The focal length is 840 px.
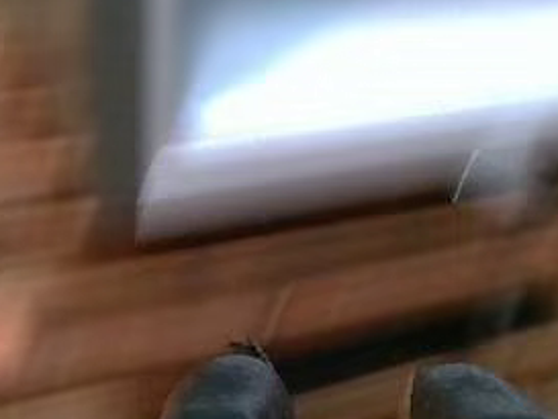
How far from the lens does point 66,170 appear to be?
0.416 m

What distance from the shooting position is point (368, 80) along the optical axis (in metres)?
0.438

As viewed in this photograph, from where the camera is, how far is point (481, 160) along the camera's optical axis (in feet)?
1.491

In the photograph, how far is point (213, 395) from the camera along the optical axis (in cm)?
7.9

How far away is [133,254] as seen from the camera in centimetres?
38.2

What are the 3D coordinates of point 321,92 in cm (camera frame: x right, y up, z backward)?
(2.1, 5.6, -41.9)

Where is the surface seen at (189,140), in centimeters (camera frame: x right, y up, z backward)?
(-3.9, 2.9, -37.0)

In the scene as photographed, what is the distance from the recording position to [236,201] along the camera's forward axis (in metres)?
0.394

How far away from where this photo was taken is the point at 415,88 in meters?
0.437

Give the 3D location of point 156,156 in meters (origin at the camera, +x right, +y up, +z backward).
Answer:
(-0.053, 0.022, -0.366)

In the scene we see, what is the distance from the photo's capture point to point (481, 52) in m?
0.479

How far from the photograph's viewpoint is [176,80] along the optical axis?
0.356 metres
